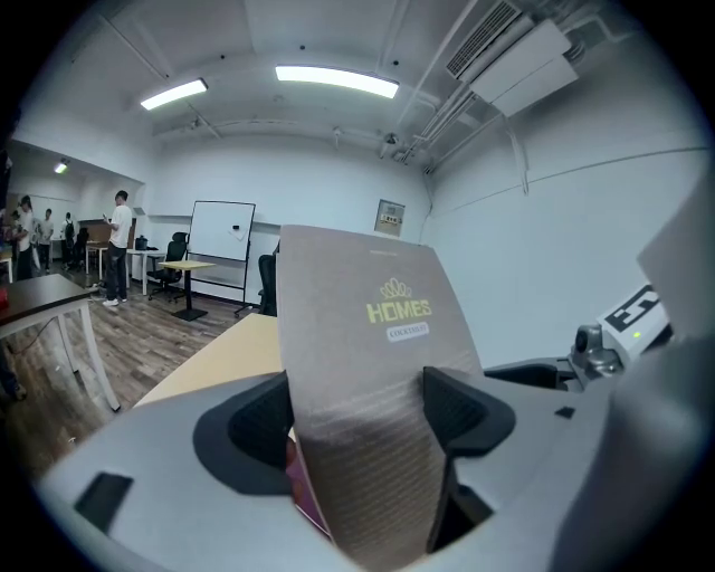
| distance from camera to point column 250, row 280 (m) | 2.50 |
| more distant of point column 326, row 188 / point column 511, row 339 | point column 326, row 188 |
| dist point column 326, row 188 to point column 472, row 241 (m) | 2.23 |
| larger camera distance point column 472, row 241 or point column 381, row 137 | point column 381, row 137 |
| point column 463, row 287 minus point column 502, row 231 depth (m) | 0.48 |
